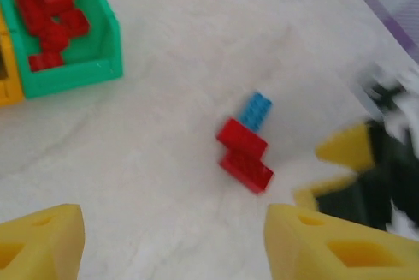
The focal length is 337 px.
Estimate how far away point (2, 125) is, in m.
0.387
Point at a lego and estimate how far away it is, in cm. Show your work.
Position in the image: (244, 145)
Edge pixels: (222, 127), (262, 154)
Size in the image = √((262 − 222)² + (154 − 127)²) = 48 px
Actual size ≈ 6.3 cm
Distance from the camera = focal length × actual size ÷ size in the image = 337 × 6.3 ÷ 48 = 44.2 cm
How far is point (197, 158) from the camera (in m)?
0.433
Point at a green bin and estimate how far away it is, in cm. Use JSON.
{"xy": [73, 72], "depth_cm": 39.7}
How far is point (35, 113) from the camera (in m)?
0.404
